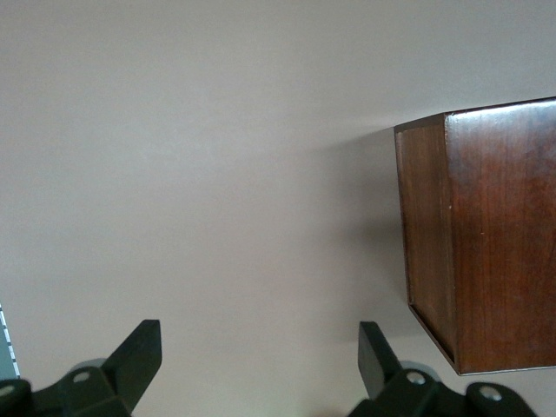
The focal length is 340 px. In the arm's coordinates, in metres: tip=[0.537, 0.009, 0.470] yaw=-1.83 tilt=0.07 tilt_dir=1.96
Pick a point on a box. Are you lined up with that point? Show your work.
Box: at (486, 234)
Going straight down, the gripper lands at: (290, 212)
Error right in the image ≈ 0.249 m
Error up in the image ≈ -0.003 m
Image right, in the arm's axes = (cos(yaw), sin(yaw)) = (cos(-1.83), sin(-1.83)) = (-0.256, -0.967)
Image up, in the arm's axes = (-sin(yaw), cos(yaw)) = (0.967, -0.256)
Move = error right * image right + error up * image up = 0.249 * (-0.256, -0.967) + (-0.003) * (0.967, -0.256) = (-0.067, -0.240) m
Goal = tip + move = (0.537, 0.009) + (-0.067, -0.240) = (0.470, -0.231) m
Distance to move = sqrt((-0.067)^2 + (-0.240)^2) = 0.249 m
Lined up (within 0.02 m)? 0.249 >= 0.02, so no
